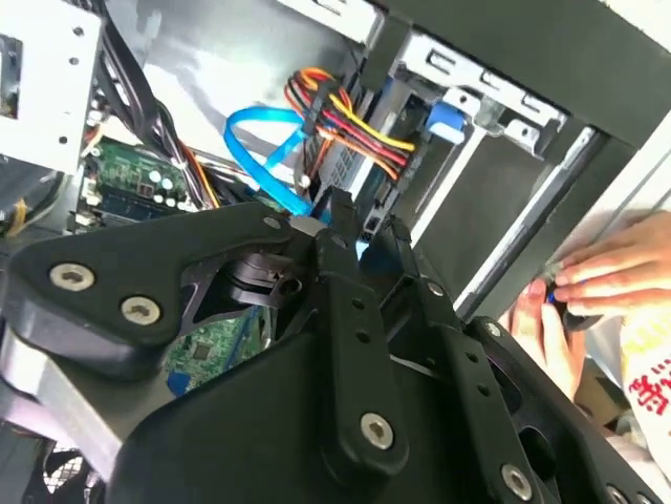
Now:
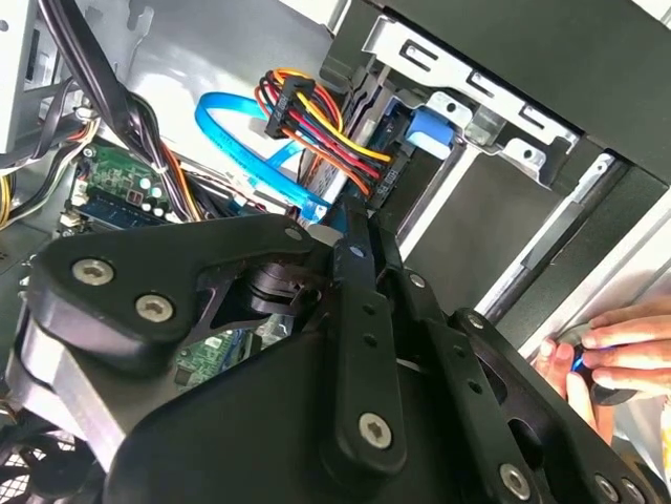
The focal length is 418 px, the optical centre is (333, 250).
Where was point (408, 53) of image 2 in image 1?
[432, 60]
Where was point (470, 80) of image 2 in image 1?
[481, 78]
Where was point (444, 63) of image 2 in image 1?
[460, 66]
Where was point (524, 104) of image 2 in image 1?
[525, 94]
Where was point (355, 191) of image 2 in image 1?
[383, 177]
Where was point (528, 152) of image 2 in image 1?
[525, 131]
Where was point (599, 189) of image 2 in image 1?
[583, 157]
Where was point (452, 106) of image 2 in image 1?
[463, 98]
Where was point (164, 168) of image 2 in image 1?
[184, 163]
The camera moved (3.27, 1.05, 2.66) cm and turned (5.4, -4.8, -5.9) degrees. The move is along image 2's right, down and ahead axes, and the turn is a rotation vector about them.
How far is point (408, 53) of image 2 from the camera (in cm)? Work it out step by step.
In image 1: (432, 60)
Lens distortion: small
With the camera's turn undone = (432, 60) rotated by (-5.4, 4.8, 5.9) degrees = (482, 114)
Parallax in x = 482 - 408 = 74 px
Pixels from centre = 482 - 333 = 149 px
Depth = (focal length · move right - pixels from centre · move ahead) / parallax = (418 · 3.27 - 149 · 2.66) / 74 = (1366.86 - 396.34) / 74 = 970.52 / 74 = 13.1 cm
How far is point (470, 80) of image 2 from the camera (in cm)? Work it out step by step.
In image 1: (481, 78)
Lens distortion: small
With the camera's turn undone = (481, 78) rotated by (-5.4, 4.8, 5.9) degrees = (531, 135)
Parallax in x = 531 - 470 = 61 px
Pixels from centre = 531 - 333 = 198 px
Depth = (focal length · move right - pixels from centre · move ahead) / parallax = (418 · 3.27 - 198 · 2.66) / 61 = (1366.86 - 526.68) / 61 = 840.18 / 61 = 13.8 cm
